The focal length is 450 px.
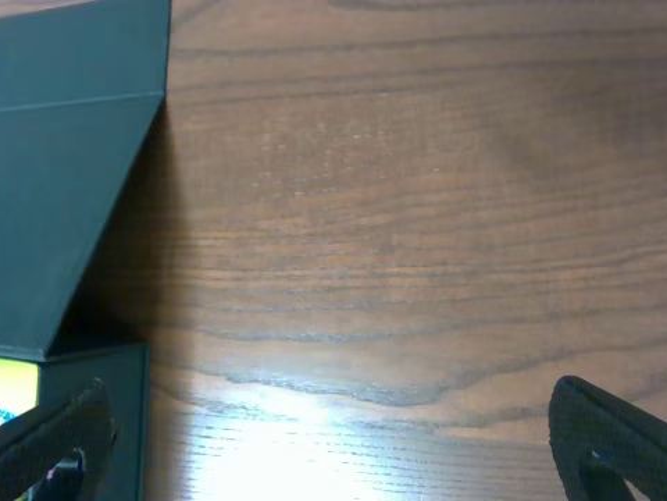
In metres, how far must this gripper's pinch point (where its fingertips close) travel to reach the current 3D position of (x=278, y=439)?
0.189

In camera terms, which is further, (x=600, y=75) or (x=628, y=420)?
(x=600, y=75)

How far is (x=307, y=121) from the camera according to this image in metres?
0.273

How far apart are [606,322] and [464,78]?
14.6cm

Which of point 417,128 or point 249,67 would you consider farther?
point 249,67

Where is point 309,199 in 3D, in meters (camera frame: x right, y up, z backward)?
(-0.015, 0.030, -0.269)

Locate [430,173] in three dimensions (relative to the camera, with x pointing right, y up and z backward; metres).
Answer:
(0.053, 0.043, -0.251)

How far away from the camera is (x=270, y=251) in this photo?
0.899 ft

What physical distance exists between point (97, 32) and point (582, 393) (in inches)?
14.63

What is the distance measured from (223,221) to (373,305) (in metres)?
0.108

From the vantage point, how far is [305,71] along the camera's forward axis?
27.5 cm

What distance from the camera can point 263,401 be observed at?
269mm

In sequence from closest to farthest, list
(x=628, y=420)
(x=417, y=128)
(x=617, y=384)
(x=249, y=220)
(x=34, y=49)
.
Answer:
(x=628, y=420) → (x=617, y=384) → (x=417, y=128) → (x=249, y=220) → (x=34, y=49)

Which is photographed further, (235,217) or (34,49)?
(34,49)

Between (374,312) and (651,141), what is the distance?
0.163 metres

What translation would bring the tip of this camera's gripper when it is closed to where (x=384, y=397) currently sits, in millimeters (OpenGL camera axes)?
(30, -46, -155)

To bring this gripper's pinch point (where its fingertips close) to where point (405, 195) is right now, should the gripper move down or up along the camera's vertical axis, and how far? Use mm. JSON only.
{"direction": "up", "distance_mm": 65}

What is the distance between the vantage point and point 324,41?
0.273 metres

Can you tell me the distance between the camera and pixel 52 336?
8.67 inches

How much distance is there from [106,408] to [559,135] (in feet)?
0.773

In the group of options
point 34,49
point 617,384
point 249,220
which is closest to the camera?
point 617,384

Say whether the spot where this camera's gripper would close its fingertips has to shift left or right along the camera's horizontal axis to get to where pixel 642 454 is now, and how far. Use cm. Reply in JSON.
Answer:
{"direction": "right", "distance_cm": 4.8}

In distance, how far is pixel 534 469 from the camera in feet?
0.745

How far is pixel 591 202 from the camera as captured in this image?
0.228 metres

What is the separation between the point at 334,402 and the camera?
0.257m

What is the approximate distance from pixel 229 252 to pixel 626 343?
220mm

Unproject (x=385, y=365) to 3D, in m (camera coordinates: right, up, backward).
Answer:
(0.029, -0.063, -0.251)
